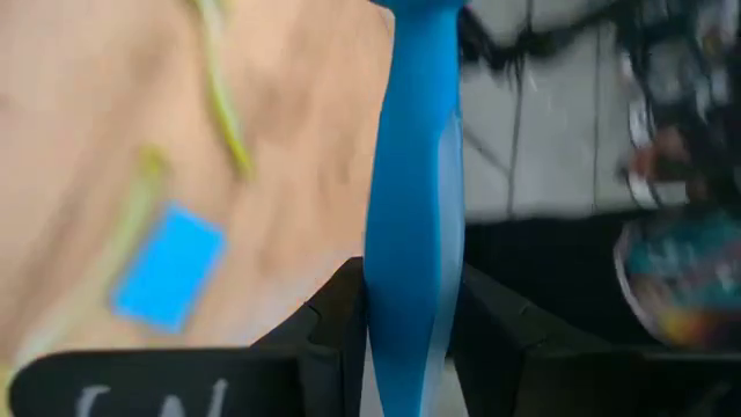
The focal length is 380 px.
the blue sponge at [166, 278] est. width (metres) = 0.07
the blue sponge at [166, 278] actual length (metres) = 0.11
